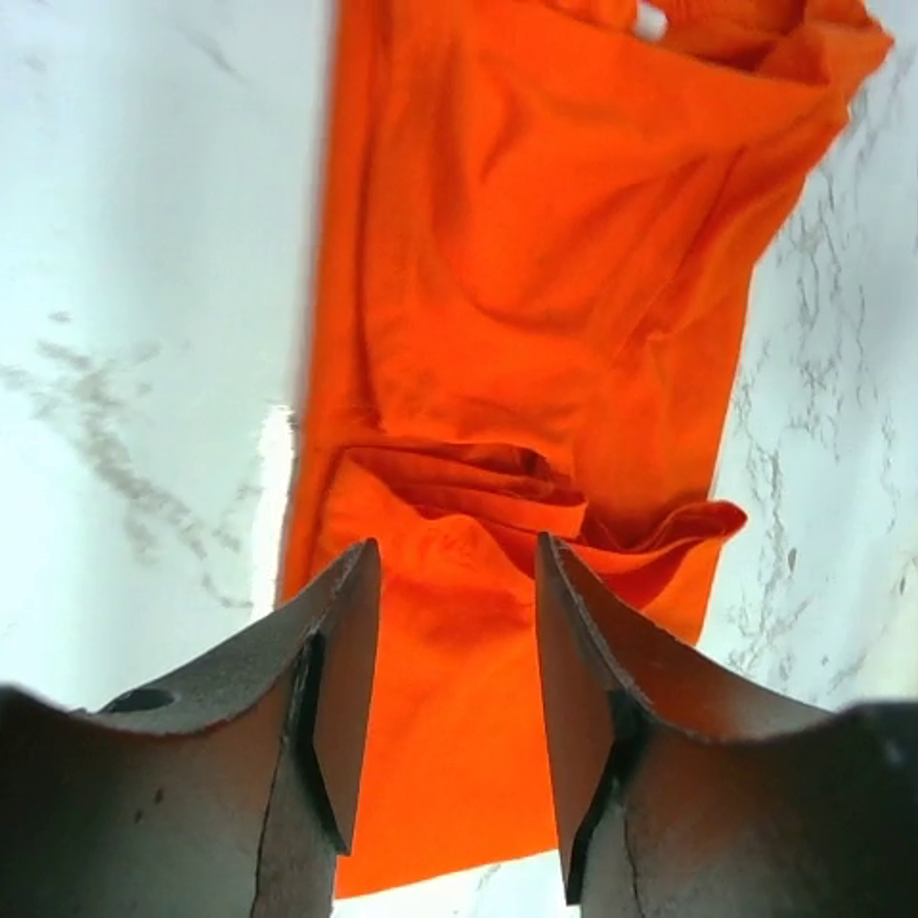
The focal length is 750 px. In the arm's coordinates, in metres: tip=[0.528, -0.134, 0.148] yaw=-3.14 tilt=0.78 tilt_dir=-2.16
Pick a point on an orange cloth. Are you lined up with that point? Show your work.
Orange cloth: pixel (559, 192)
Where the gripper would land if it went straight down: (275, 430)
Gap right in the picture ≈ 0.103 m
Gap up in the picture ≈ 0.081 m
Picture right, in the arm's axes = (cos(yaw), sin(yaw)) = (cos(-3.14), sin(-3.14)) = (-1.000, -0.002)
Picture up, in the arm's axes = (-sin(yaw), cos(yaw)) = (0.002, -1.000)
Move = gap right × picture right + gap up × picture up = 0.103 × (-1.000, -0.002) + 0.081 × (0.002, -1.000) = (-0.103, -0.081) m
Goal = tip + move = (0.528, -0.134) + (-0.103, -0.081) = (0.425, -0.215) m
Distance to move = √((-0.103)² + (-0.081)²) = 0.131 m
Lined up (within 0.02 m)? 0.131 ≥ 0.02, so no
